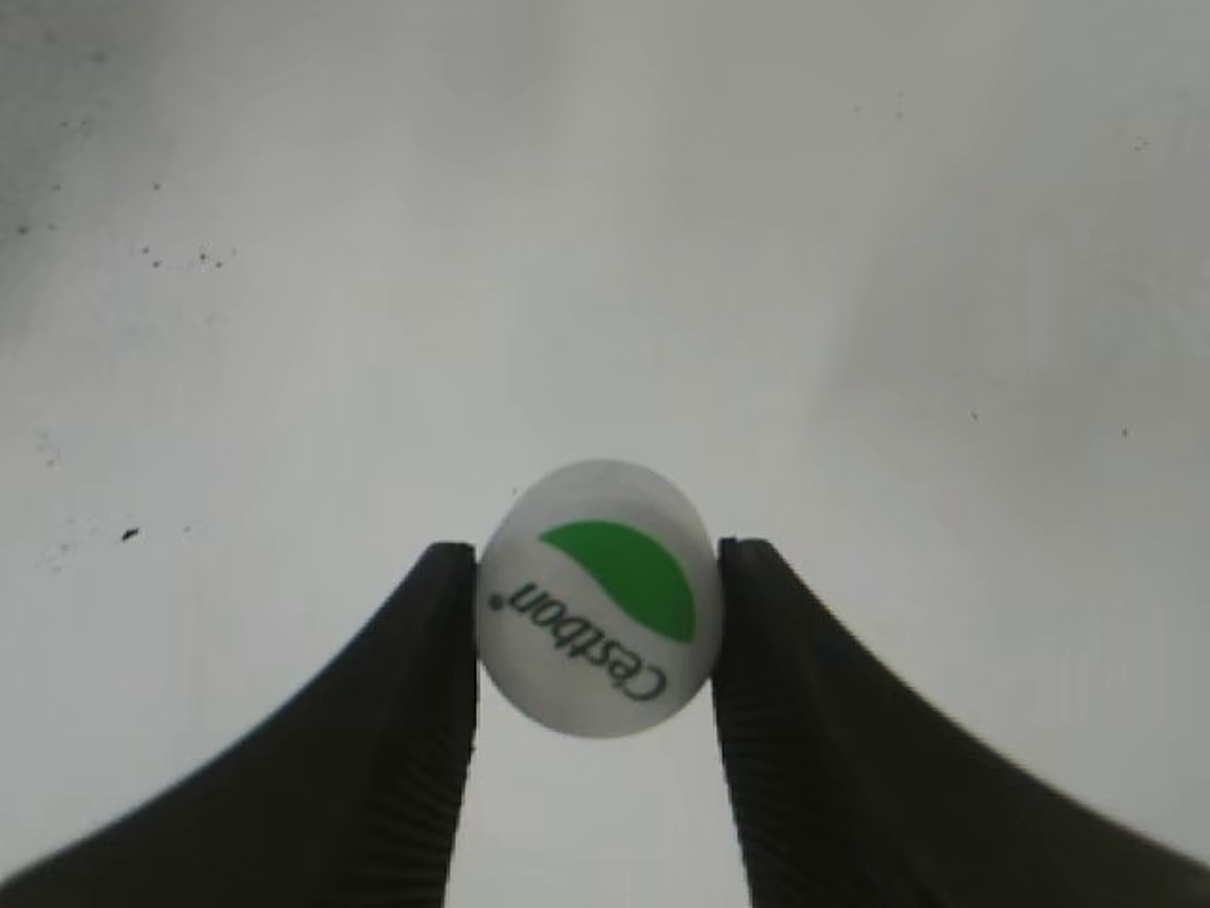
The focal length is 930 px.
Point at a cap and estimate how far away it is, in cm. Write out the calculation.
Pixel: (596, 598)
Endpoints: (477, 599), (721, 599)
Span in the image = 721 - 477 = 244 px
Real span: about 2.9 cm
Depth = focal length * real span / span in the image = 930 * 2.9 / 244 = 11.1 cm
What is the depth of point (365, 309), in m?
0.176
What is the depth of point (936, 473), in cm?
17.6
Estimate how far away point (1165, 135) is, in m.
0.164
